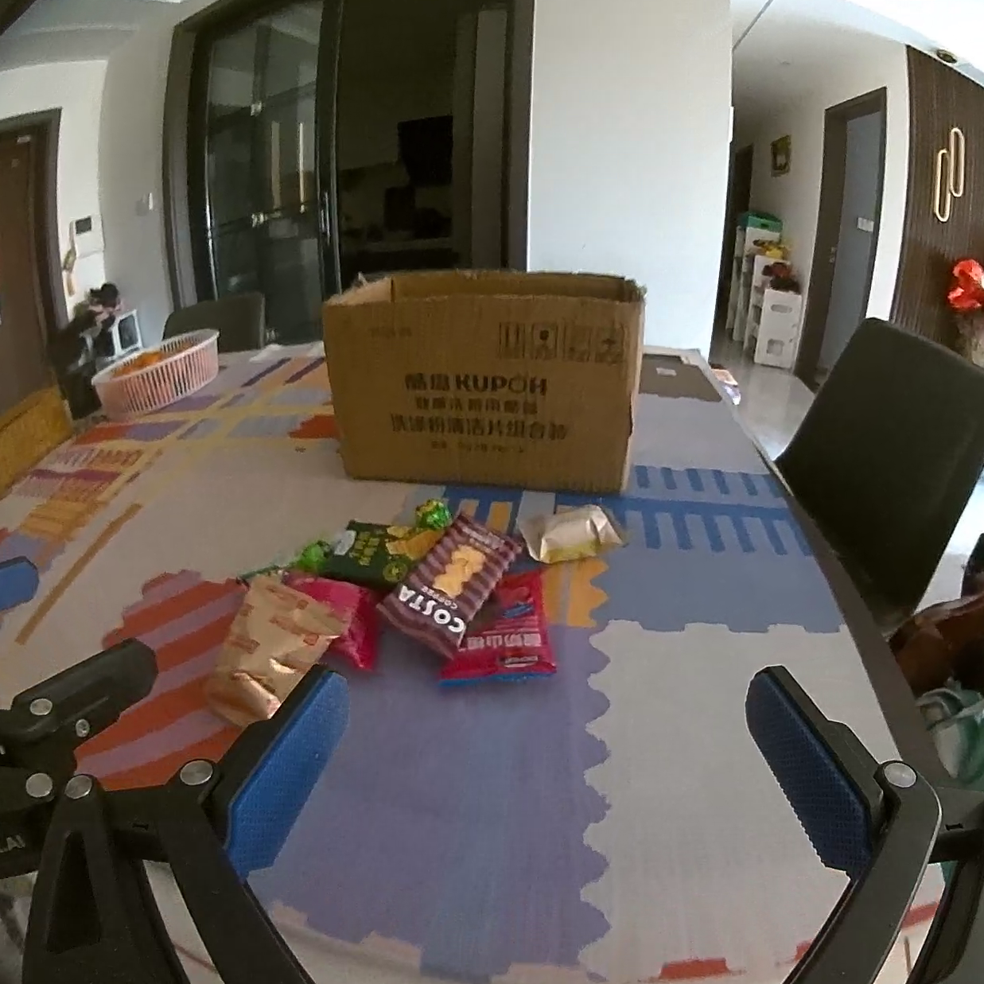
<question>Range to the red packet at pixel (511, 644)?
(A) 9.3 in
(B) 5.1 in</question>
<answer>A</answer>
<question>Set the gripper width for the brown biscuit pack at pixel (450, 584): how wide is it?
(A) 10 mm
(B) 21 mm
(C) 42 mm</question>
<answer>C</answer>
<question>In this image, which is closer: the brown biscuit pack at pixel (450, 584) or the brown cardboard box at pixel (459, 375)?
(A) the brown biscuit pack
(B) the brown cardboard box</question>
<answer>A</answer>
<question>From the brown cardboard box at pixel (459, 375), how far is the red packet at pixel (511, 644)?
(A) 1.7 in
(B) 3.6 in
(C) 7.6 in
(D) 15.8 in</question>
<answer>C</answer>
